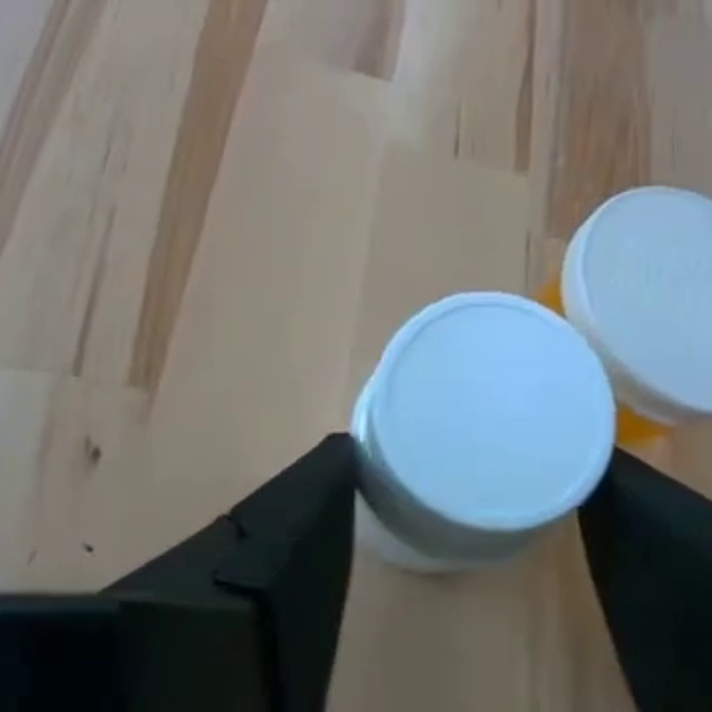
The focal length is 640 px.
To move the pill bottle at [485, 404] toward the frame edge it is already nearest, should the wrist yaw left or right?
left
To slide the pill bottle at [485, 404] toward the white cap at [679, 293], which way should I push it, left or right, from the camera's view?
right
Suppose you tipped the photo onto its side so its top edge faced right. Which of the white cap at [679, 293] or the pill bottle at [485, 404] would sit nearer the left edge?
the pill bottle
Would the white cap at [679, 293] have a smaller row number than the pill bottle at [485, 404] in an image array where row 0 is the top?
yes
